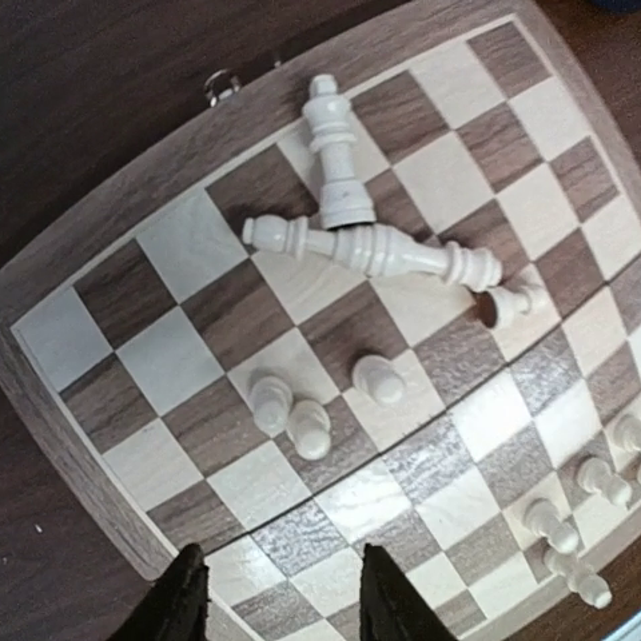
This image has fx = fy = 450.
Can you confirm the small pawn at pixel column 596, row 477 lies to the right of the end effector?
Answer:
yes
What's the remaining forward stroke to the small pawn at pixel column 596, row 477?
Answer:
57 millimetres
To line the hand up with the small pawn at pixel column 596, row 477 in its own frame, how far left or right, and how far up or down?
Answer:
right 138 millimetres; down 37 millimetres
